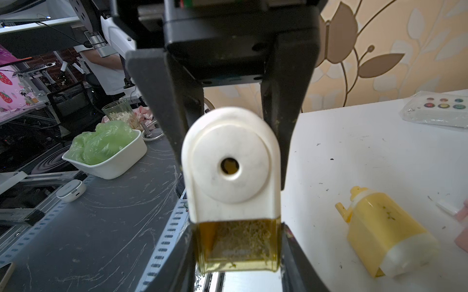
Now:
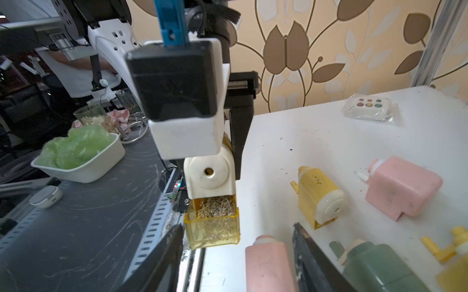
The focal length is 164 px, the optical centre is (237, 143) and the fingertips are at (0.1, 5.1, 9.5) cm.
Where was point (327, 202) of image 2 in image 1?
[409, 250]
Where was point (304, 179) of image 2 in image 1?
[363, 207]
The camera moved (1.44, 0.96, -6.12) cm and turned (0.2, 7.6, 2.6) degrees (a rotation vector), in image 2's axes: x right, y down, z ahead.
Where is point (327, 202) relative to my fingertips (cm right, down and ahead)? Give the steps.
Same point in image 1: (409, 250)
Lens distortion: small
With the camera's turn undone = (409, 250) rotated by (-0.2, -7.6, -2.6) degrees = (373, 232)
Parallax in x = 373 - 327 = 46 px
Pixels from centre = 373 - 237 = 136 px
Depth = (focal length * move right - pixels from centre * move ahead) / parallax = (164 * 1.44 - 136 * (-6.12)) / 46 = (236.16 - (-832.32)) / 46 = 1068.48 / 46 = 23.2 cm
Right of the camera ≈ 12.7 cm
Down from the camera ≈ 7.8 cm
Offset = (right, down, depth) - fingertips = (12.7, 7.8, 23.2) - (0.1, 5.1, 9.5) = (12.6, 2.7, 13.7) cm
Between the fingers? no
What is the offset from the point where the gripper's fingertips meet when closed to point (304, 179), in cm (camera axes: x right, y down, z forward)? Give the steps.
Same point in image 1: (363, 207)
Lens distortion: small
With the camera's turn undone = (363, 207) rotated by (-0.2, -7.6, -2.6) degrees = (334, 197)
Parallax in x = 334 - 304 = 30 px
Pixels from centre = 334 - 237 = 97 px
Depth = (focal length * move right - pixels from centre * move ahead) / parallax = (164 * 1.44 - 97 * (-6.12)) / 30 = (236.16 - (-593.64)) / 30 = 829.8 / 30 = 27.7 cm
Right of the camera ≈ 11.2 cm
Down from the camera ≈ 5.7 cm
Offset = (right, down, depth) - fingertips = (11.2, 5.7, 27.7) - (0.1, 5.1, 9.5) = (11.1, 0.6, 18.2) cm
Between the fingers? no
